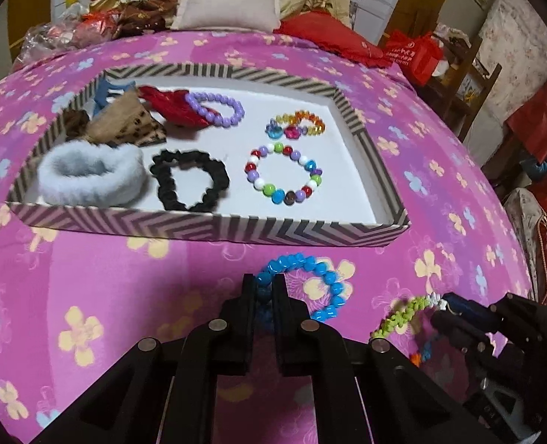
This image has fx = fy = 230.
- Tell me the distance between point [310, 68] and point [138, 176]. Report lengths in centimeters.
- 42.9 centimetres.
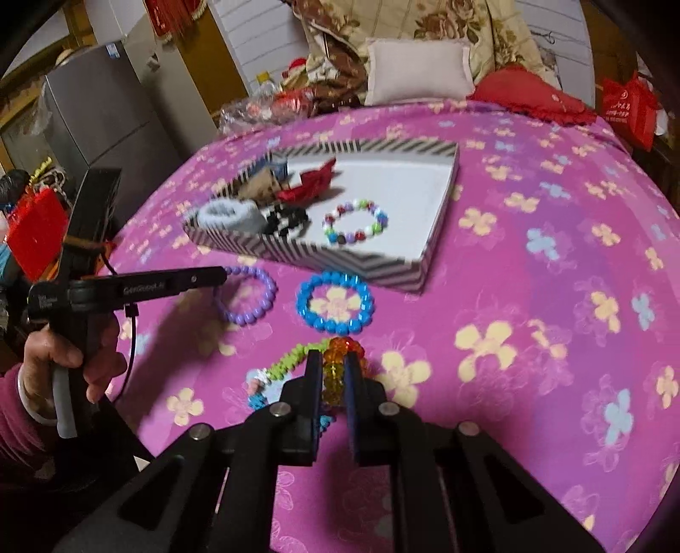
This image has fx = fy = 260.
- Tell me the distance between point [321, 77] and point [305, 392]. Report lengths in centimeters.
- 110.5 centimetres.
